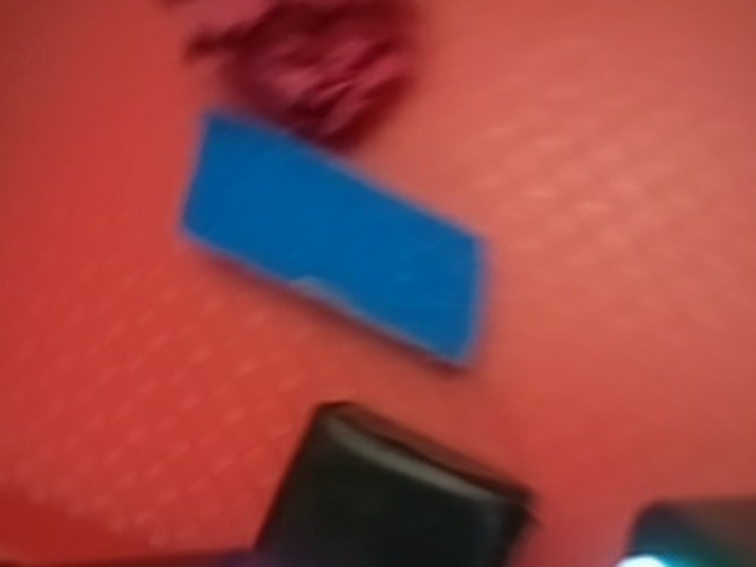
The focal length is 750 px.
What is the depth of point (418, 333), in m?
0.143
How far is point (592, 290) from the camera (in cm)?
16.0
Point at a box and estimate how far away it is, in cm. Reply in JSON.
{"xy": [391, 534], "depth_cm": 14.3}
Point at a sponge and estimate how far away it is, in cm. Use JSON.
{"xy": [335, 265], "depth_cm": 14.5}
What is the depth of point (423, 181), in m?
0.166
